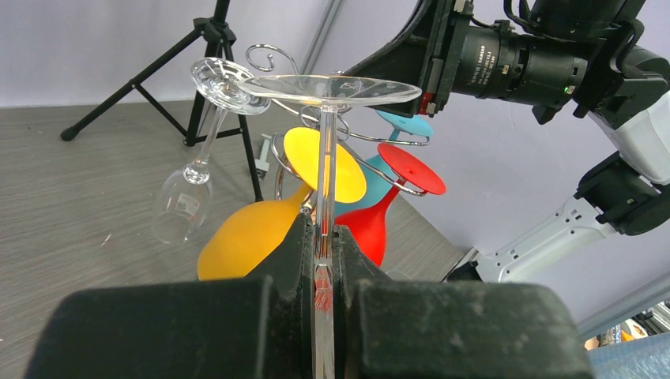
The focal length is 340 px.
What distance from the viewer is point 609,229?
0.466m

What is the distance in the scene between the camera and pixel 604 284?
742 mm

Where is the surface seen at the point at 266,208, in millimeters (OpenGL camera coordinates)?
(-60, -16, -303)

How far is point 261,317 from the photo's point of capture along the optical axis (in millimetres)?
39

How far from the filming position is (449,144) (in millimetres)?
875

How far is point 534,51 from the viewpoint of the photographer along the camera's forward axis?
27.2cm

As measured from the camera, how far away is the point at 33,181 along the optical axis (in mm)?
512

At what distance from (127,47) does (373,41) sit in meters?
0.600

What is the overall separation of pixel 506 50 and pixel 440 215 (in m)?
0.695

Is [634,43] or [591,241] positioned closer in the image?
[634,43]

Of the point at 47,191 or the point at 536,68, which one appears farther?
the point at 47,191

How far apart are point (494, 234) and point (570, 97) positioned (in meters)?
0.636

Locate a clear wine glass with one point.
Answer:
[328,88]

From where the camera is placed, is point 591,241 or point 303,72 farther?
point 303,72

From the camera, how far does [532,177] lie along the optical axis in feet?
2.542

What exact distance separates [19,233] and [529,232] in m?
0.739

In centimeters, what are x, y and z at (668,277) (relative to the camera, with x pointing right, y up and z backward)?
(66.4, -17.4, -67.3)

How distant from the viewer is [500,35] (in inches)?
10.87
